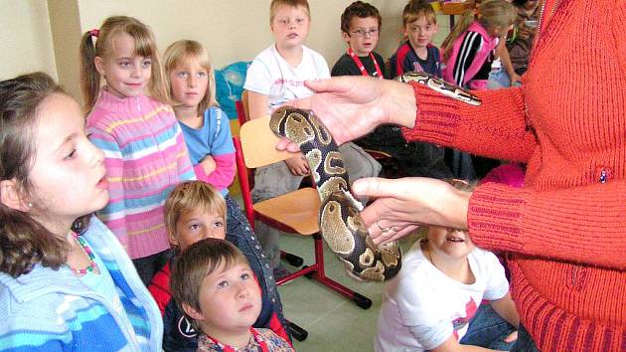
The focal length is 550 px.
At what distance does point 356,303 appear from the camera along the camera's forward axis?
3609 millimetres

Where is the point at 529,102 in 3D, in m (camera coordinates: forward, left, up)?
(1.31, -0.51, 0.17)

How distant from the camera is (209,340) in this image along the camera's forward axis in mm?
2002

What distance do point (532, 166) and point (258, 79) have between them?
2.63 meters

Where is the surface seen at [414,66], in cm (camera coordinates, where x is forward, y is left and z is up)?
(514, -95, 102)

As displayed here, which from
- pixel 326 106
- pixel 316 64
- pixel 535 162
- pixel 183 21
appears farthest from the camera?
pixel 183 21

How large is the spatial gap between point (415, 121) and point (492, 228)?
0.57m

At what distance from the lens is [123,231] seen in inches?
101

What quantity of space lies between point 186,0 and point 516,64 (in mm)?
3539

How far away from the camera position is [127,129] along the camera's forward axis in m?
2.63

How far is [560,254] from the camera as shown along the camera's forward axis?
1098 millimetres

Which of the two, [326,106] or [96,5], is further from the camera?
[96,5]

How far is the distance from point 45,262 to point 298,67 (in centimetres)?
288

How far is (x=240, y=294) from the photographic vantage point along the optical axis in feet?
6.56

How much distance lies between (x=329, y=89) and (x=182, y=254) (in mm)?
915

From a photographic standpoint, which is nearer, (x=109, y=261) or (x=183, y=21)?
(x=109, y=261)

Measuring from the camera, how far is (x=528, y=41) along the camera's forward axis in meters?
6.05

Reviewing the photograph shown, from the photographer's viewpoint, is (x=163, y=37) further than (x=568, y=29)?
Yes

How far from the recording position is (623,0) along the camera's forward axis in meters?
1.05

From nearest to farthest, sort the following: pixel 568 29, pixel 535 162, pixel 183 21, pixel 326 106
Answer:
pixel 568 29 < pixel 535 162 < pixel 326 106 < pixel 183 21

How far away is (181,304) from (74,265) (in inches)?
26.9

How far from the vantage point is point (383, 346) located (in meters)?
2.36

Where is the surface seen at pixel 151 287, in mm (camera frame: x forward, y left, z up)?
(2383, 698, -483)
